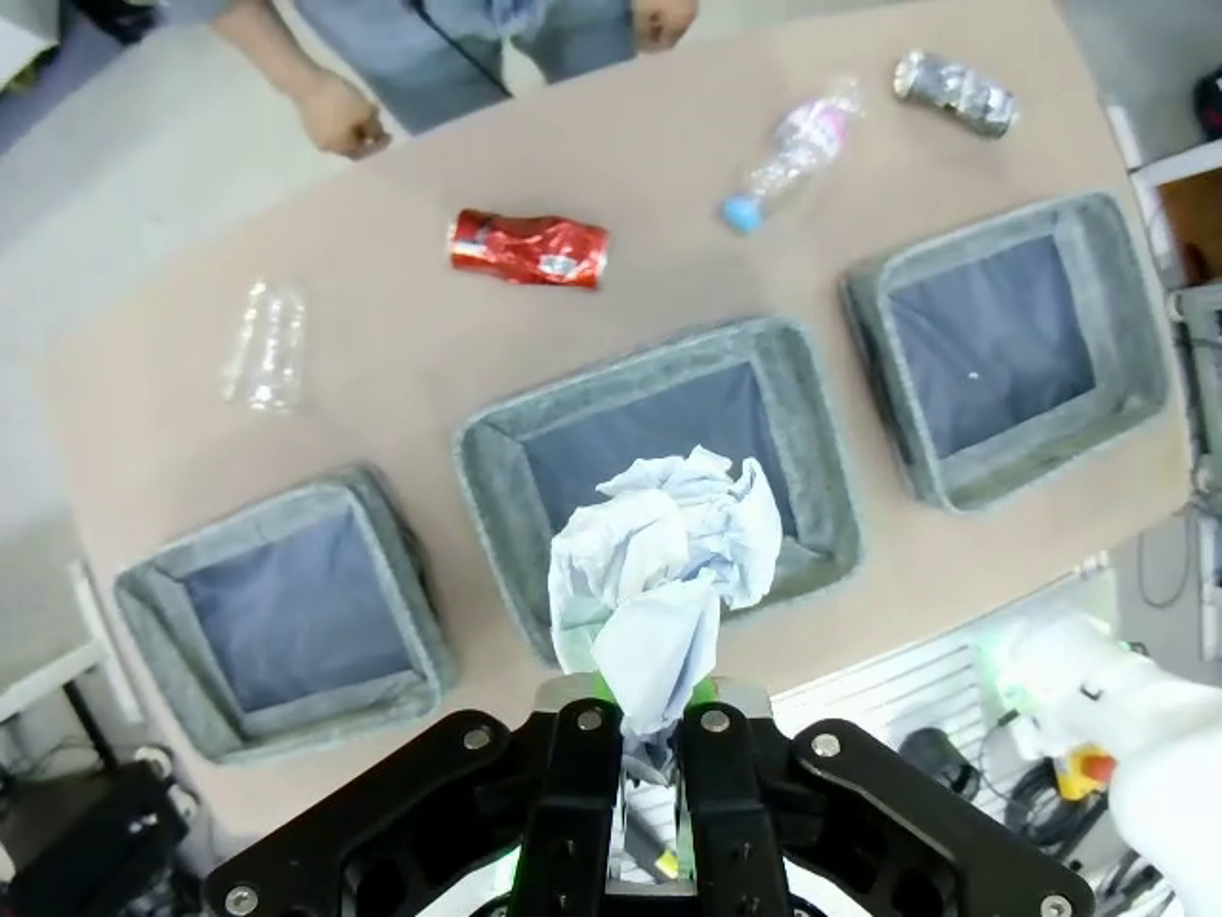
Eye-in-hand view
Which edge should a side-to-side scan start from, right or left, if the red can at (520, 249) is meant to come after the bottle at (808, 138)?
right
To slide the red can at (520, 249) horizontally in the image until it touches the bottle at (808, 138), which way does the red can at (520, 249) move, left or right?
right
